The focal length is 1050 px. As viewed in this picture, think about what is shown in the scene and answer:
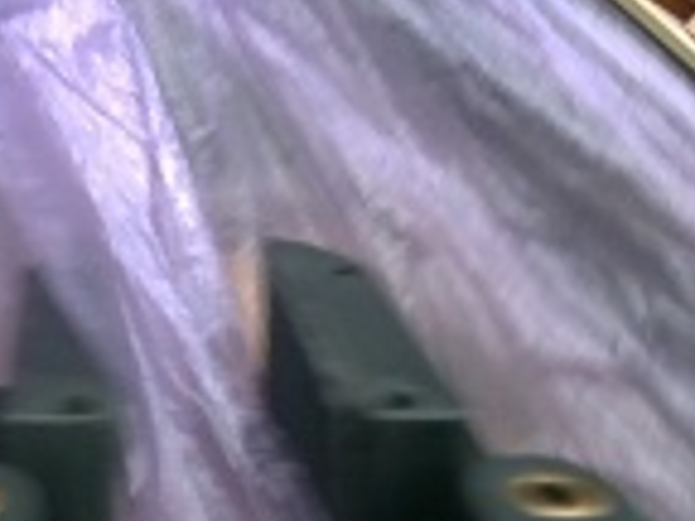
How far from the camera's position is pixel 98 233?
0.099 meters

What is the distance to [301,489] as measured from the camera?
8.7 centimetres

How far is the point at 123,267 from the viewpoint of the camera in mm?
98

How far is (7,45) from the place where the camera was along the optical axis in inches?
4.31

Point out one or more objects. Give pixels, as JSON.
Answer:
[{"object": "film", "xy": [214, 267]}]

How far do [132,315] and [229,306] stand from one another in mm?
12

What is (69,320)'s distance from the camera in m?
0.089

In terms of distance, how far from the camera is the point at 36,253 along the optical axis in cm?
9.8

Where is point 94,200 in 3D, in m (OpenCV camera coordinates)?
(-0.025, -0.006, 0.101)

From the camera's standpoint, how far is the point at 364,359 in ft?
0.282

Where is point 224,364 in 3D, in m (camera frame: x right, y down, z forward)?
(-0.011, 0.009, 0.095)

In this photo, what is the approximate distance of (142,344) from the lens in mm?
92
